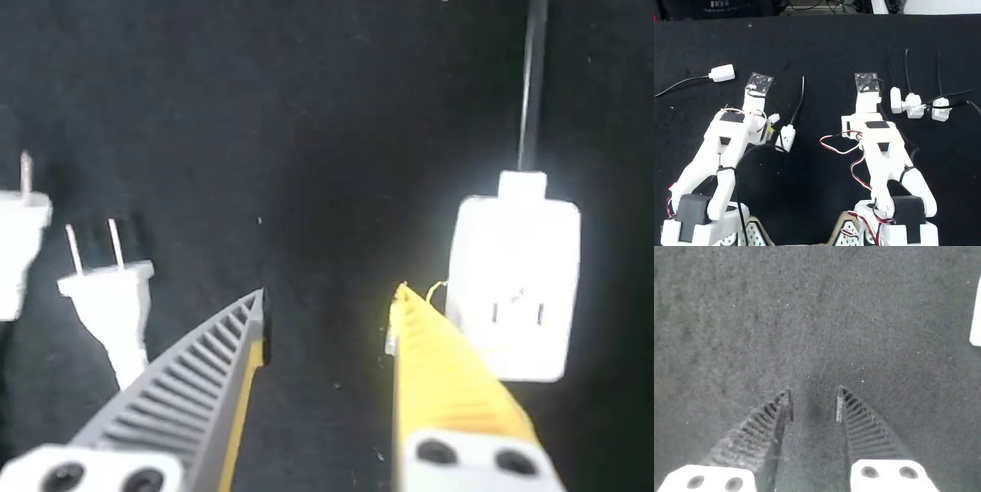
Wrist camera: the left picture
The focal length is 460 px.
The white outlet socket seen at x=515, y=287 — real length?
5.6 centimeters
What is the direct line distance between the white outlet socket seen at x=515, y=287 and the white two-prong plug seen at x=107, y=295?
11.4 centimeters
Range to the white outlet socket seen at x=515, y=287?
12.3 centimeters
